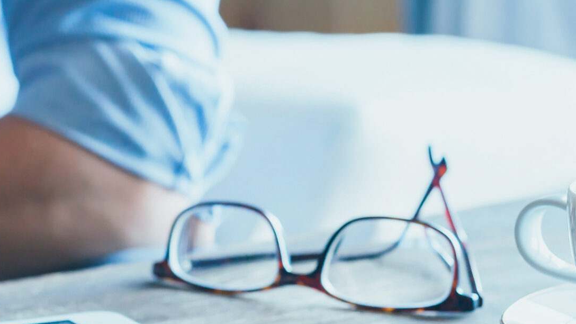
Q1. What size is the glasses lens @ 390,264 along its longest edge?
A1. 5.0 cm

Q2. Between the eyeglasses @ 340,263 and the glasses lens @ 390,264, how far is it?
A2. 2.1 cm

